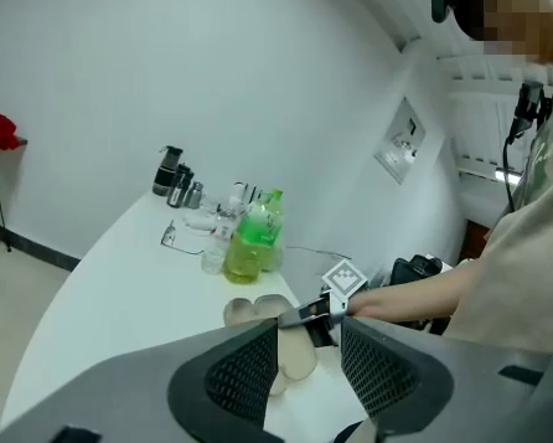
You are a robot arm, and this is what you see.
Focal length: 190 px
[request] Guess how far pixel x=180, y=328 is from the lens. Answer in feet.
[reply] ~1.1 feet
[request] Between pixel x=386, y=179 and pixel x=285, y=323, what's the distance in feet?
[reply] ~4.8 feet
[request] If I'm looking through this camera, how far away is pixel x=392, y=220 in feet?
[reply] ~5.1 feet
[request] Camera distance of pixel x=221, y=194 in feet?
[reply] ~3.9 feet
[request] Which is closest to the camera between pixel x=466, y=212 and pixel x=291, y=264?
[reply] pixel x=291, y=264
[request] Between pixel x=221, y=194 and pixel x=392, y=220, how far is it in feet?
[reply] ~4.9 feet
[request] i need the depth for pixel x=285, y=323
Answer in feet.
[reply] ~1.0 feet
